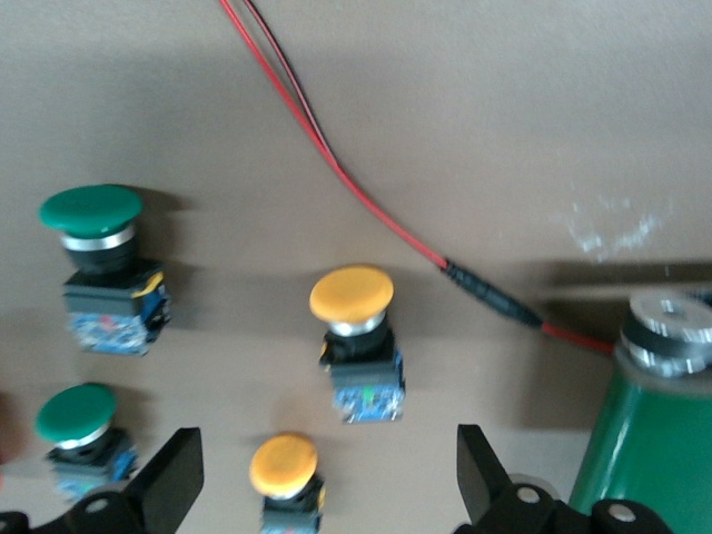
- Getting the yellow-capped button at pixel (352, 294) to the green button at pixel (90, 211) means moving it which way on screen, right or left?
= left
- Does the yellow-capped button at pixel (352, 294) need to move down or up in the image so that it reaches the green button at pixel (90, 211)?
= up
